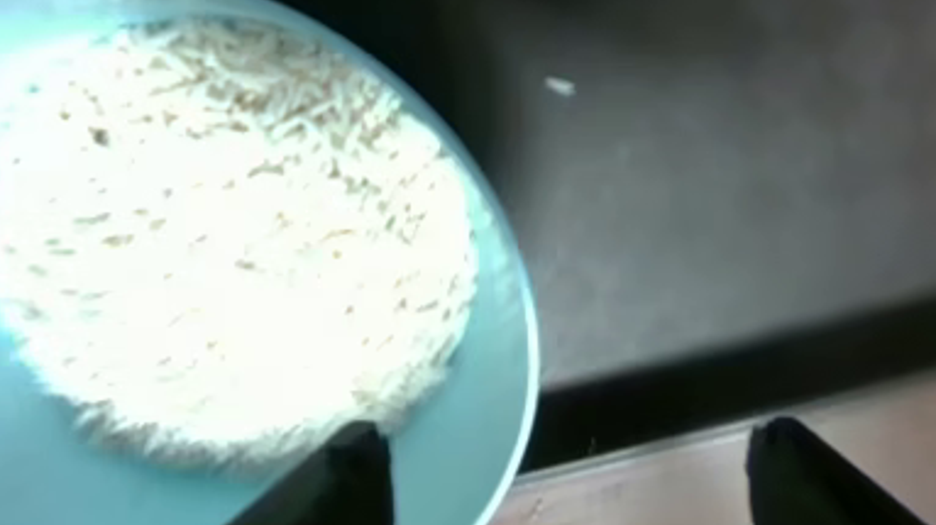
In this image, is the loose rice seen at 218,240 less than 4cm from the tips of the fingers?
Answer: no
